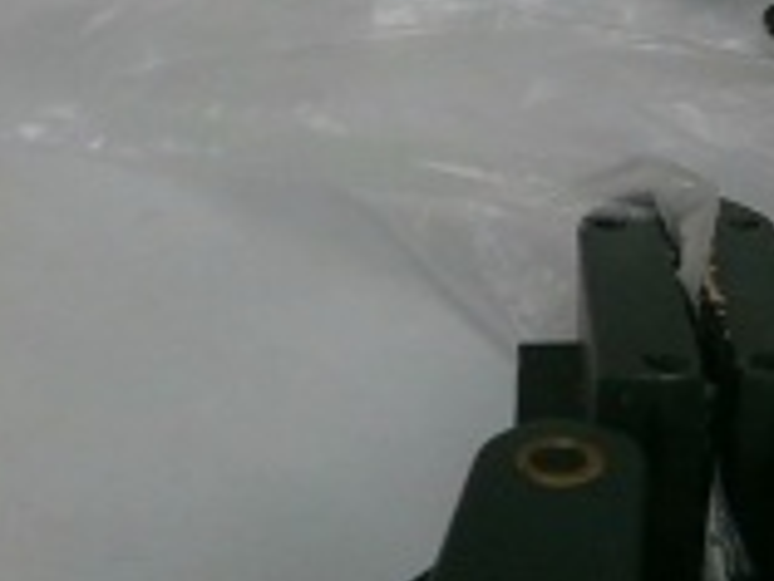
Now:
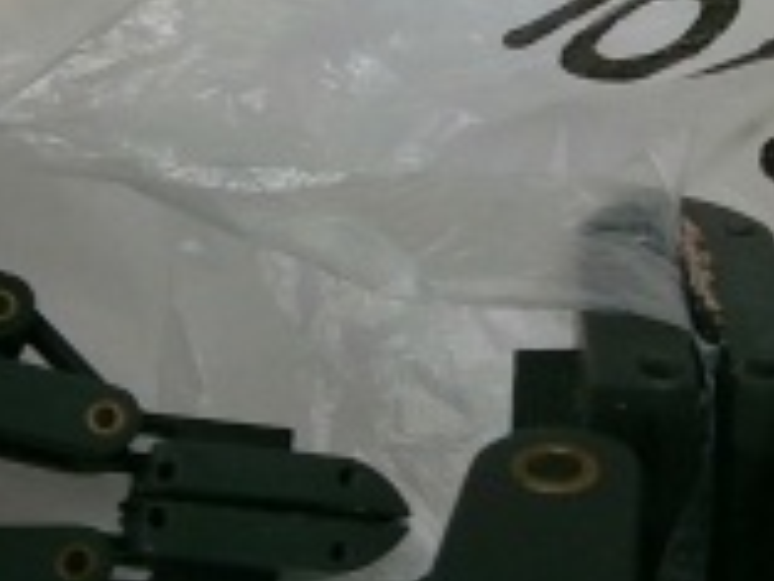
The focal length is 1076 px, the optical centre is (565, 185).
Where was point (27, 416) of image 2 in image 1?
moved
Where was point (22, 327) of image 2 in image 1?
moved
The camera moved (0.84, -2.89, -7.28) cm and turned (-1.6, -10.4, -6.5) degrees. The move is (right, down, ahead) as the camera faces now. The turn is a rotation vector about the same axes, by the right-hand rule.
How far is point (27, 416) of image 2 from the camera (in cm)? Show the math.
In image 1: it moved, so can't triangulate
Depth by eye ≈ 15.3 cm
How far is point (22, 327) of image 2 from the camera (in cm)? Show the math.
In image 1: it moved, so can't triangulate
Depth by eye ≈ 15.8 cm
